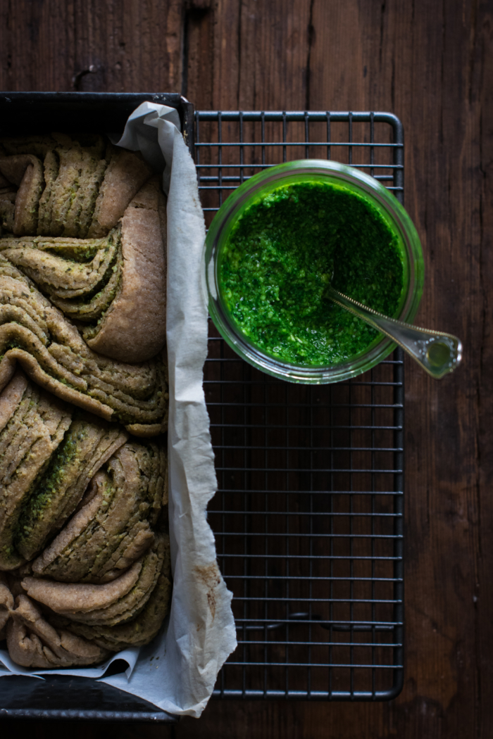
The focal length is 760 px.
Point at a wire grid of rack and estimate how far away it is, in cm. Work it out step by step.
Position in the image: (306, 461)
Edges: (288, 115), (319, 696)
Apparent span = sqrt((319 - 288)^2 + (696 - 115)^2) = 582 px
Physical span ≈ 29.1 cm
Distance = focal length * physical span / apparent span = 760 * 29.1 / 582 = 38.0 cm
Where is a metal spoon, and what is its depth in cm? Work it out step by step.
Position in the image: (408, 337)
Edges: (326, 293), (458, 364)
Apparent span = sqrt((458 - 326)^2 + (364 - 293)^2) = 150 px
Physical span ≈ 5.4 cm
Distance = focal length * physical span / apparent span = 760 * 5.4 / 150 = 27.4 cm
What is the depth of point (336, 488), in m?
0.383
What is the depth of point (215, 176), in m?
0.374
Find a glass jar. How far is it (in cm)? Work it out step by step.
Position in the image: (353, 186)
Edges: (284, 379), (338, 163)
Apparent span = sqrt((338 - 284)^2 + (379 - 163)^2) = 223 px
Physical span ≈ 9.5 cm
Distance = focal length * physical span / apparent span = 760 * 9.5 / 223 = 32.4 cm
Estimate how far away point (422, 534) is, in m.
0.389
